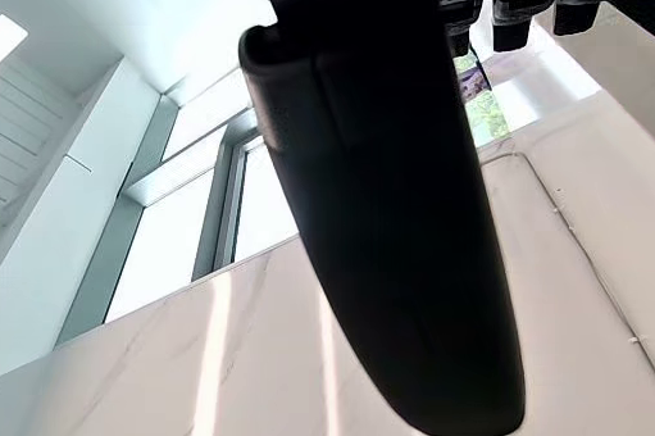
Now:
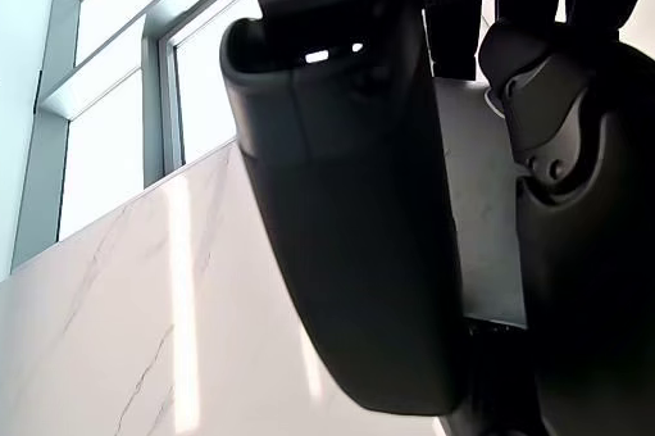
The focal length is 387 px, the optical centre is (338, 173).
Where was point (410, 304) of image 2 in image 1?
on the gripper
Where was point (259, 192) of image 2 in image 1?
on the gripper
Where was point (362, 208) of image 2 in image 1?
moved
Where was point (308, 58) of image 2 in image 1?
moved
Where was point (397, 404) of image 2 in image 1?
on the gripper
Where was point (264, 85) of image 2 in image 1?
moved
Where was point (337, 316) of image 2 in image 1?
on the gripper
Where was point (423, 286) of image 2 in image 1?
on the gripper
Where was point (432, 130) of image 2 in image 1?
on the gripper
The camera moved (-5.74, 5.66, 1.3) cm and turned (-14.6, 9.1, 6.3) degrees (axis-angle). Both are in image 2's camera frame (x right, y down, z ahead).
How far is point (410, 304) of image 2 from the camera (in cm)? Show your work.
Match in image 1: it moves with the camera, so can't triangulate
Depth by eye ≈ 6.4 cm
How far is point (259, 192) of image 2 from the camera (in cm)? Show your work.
Match in image 1: it moves with the camera, so can't triangulate
Depth by eye ≈ 5.9 cm
